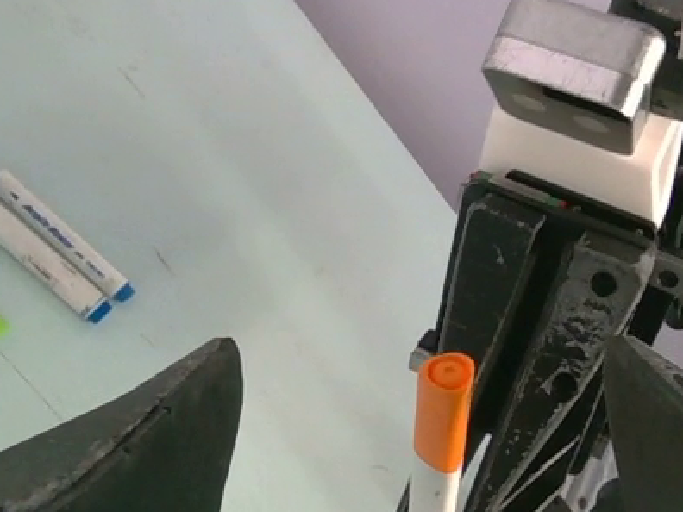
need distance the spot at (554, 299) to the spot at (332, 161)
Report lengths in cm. 43.5
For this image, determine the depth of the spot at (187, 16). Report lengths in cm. 60.0
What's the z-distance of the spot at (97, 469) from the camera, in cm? 8.8
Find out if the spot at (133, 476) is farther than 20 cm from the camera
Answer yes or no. no
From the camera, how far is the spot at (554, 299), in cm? 20.9
